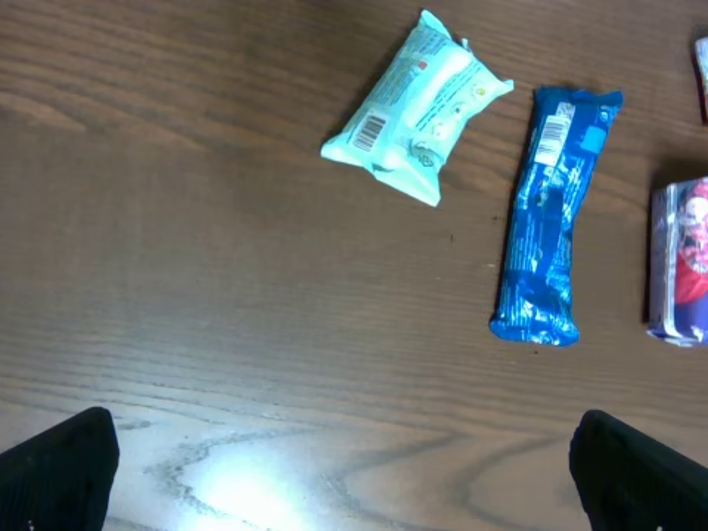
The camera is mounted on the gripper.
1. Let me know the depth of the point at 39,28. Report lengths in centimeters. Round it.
The distance between the lens and the point at 39,28 is 29 cm.
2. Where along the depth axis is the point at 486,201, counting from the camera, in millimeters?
Along the camera's viewing axis, the point at 486,201 is 363 mm out.
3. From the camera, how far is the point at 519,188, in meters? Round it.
The range from the camera to the point at 519,188 is 0.35 m.
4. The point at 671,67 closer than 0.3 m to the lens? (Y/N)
N.
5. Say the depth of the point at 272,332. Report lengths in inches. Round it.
The depth of the point at 272,332 is 13 in.
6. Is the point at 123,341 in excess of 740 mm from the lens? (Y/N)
N.
